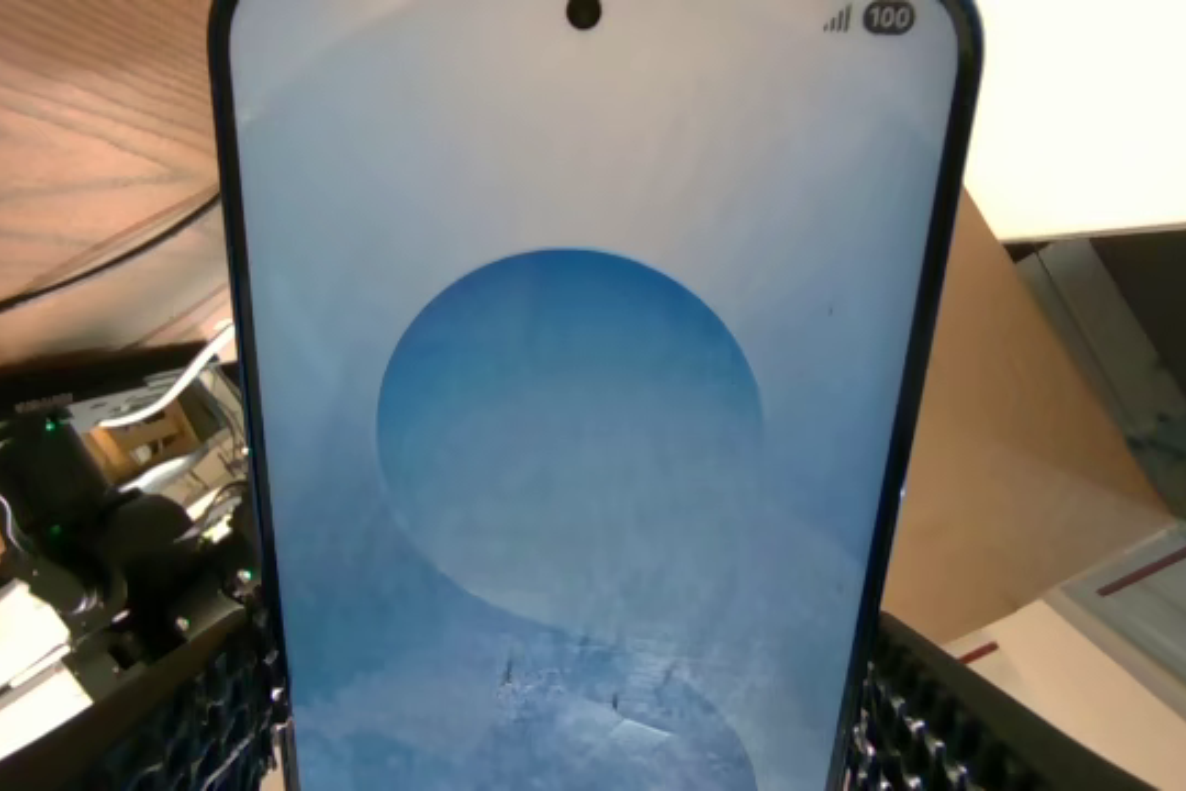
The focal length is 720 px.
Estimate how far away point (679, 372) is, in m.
0.077
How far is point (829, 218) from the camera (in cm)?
7.2
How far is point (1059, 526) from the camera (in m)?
0.873
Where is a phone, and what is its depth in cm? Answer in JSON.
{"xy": [591, 205], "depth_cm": 7.2}
